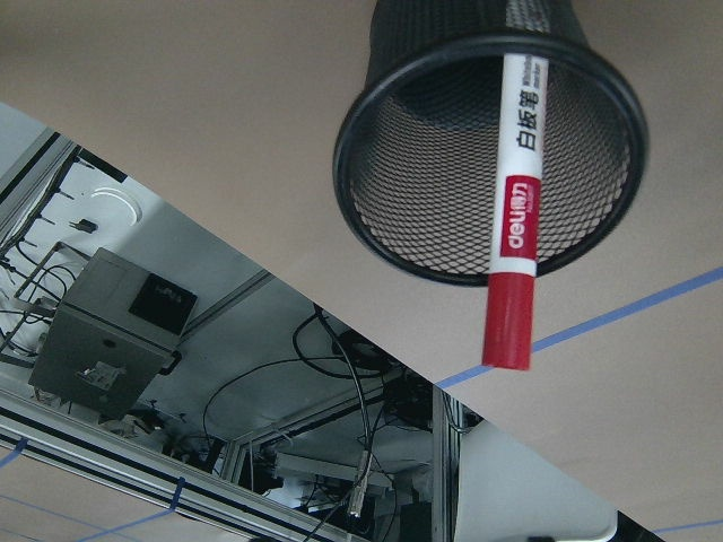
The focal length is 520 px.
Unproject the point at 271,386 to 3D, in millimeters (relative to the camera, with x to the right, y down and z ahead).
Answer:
(-326, 412, 1902)

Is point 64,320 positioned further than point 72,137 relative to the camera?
Yes

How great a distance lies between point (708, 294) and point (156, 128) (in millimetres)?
336

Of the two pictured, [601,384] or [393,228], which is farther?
[601,384]

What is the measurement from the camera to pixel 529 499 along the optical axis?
3.341 feet

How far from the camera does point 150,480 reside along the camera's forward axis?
806 millimetres

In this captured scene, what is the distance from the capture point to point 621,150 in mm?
155

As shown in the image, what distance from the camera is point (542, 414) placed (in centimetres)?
44.5

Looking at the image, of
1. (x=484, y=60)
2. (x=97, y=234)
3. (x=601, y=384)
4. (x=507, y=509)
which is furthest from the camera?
(x=97, y=234)

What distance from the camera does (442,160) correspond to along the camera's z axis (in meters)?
0.233

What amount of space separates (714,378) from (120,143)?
42.9 centimetres

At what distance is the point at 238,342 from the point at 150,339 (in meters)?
0.372

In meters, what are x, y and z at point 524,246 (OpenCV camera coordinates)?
(0.038, -0.006, 0.122)

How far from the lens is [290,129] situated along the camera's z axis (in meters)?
0.265

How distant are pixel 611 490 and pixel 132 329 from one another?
118.5cm

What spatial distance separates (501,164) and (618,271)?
0.219 meters

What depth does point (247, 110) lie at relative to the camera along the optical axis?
0.259 m

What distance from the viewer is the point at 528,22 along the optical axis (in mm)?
144

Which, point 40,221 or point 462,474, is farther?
point 40,221

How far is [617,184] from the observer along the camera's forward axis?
162 mm

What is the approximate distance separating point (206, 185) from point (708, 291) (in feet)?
1.009

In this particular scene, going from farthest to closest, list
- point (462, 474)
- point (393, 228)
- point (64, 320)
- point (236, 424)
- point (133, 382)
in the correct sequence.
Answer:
point (236, 424), point (133, 382), point (64, 320), point (462, 474), point (393, 228)

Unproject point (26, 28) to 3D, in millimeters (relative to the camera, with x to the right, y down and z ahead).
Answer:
(-153, -112, 238)
